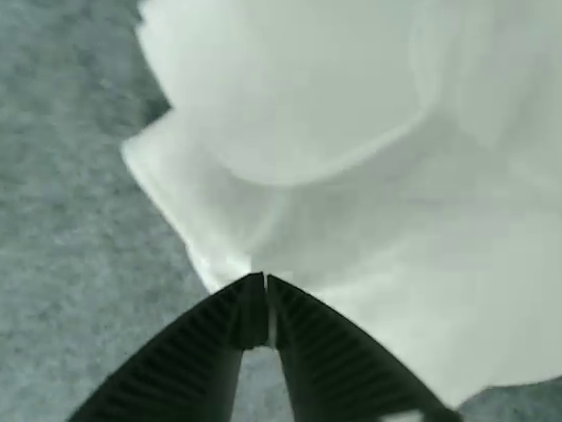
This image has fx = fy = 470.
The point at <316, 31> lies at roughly 0.12m from the camera.
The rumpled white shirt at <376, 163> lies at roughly 0.14m from the camera.
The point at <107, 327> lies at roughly 0.16m from the camera.
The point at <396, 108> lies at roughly 0.13m from the camera.
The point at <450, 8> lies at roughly 0.12m from the camera.
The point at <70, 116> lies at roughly 0.14m from the camera.
